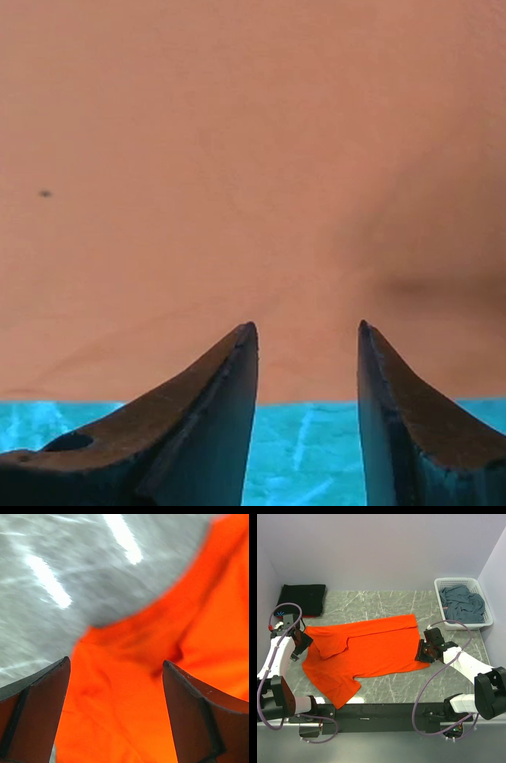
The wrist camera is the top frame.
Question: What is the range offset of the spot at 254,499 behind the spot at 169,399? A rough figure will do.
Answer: ~136 mm

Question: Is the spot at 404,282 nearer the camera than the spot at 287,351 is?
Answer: Yes

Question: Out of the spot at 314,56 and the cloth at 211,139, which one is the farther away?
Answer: The cloth at 211,139

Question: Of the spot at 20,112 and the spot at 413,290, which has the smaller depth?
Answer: The spot at 413,290

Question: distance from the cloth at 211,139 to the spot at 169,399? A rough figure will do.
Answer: ~101 mm

